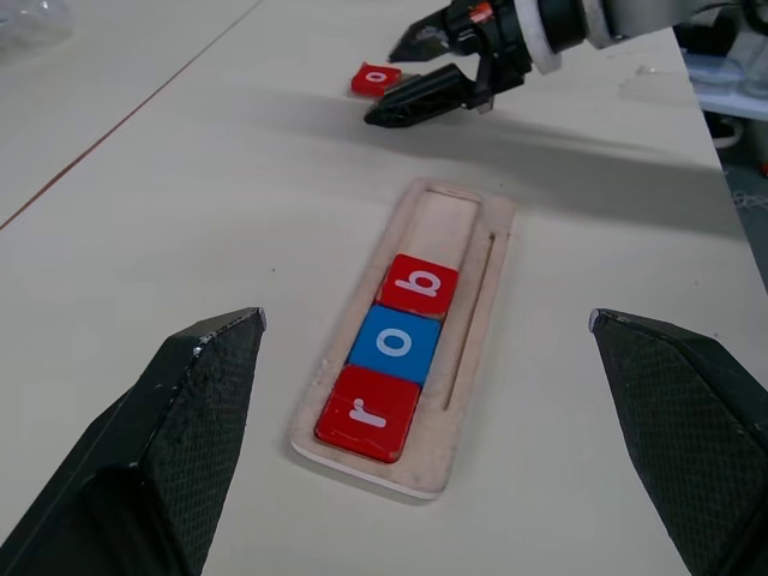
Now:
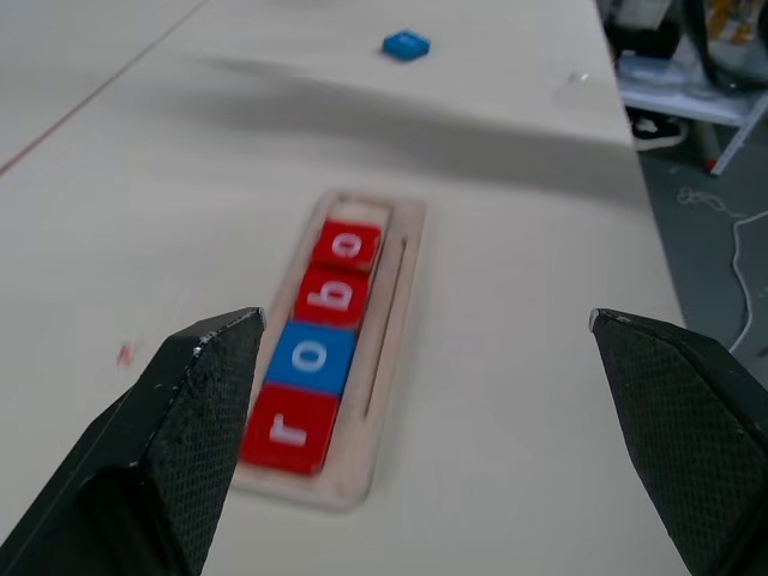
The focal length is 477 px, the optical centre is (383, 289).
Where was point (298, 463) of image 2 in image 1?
[376, 449]
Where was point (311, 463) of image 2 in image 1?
[389, 450]
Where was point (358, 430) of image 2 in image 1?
[438, 420]
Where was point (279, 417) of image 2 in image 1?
[359, 400]
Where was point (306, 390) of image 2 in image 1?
[385, 377]
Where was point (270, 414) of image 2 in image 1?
[350, 397]
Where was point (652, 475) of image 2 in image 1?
on the gripper
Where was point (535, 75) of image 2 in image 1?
[602, 66]
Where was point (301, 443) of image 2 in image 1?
[381, 429]
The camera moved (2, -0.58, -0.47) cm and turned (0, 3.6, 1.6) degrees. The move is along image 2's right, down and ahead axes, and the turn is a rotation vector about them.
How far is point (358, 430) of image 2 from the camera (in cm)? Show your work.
In image 1: (438, 420)
Lens distortion: small
Without the rotation = (438, 420) rotated by (0, -3.6, -1.6) degrees = (411, 418)
Disparity in x = 411 - 358 = 53 px
Pixels from centre = 411 - 383 = 28 px
Depth = (focal length × move right - pixels from centre × move ahead) / disparity = (477 × 2 - 28 × (-0.47)) / 53 = (954 - (-13.16)) / 53 = 967.16 / 53 = 18.2 cm
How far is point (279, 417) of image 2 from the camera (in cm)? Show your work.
In image 1: (359, 400)
Lens distortion: small
Without the rotation = (359, 400) rotated by (0, -3.6, -1.6) degrees = (332, 402)
Disparity in x = 332 - 279 = 53 px
Pixels from centre = 332 - 383 = -51 px
Depth = (focal length × move right - pixels from centre × move ahead) / disparity = (477 × 2 - (-51) × (-0.47)) / 53 = (954 - 23.97) / 53 = 930.03 / 53 = 17.5 cm
